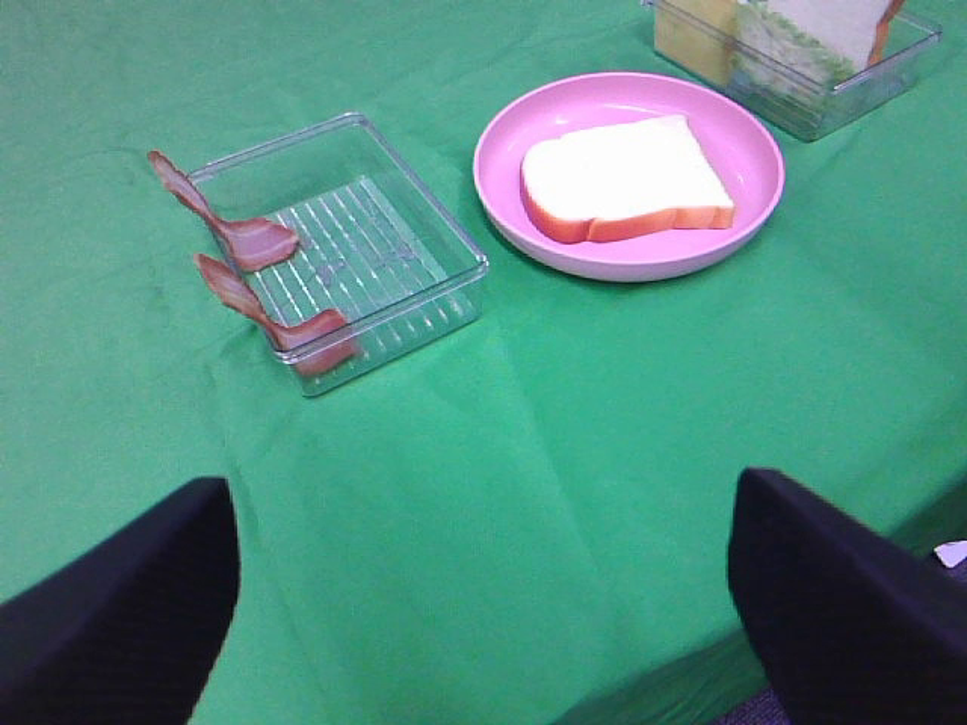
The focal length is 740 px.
**Question:** Would a person facing the camera need to reach to their right to get the bacon strip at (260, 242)?
**Answer:** yes

**Question:** Which side of the bacon strip is its far side from the gripper, right or left, as the camera sees it?
**Answer:** left

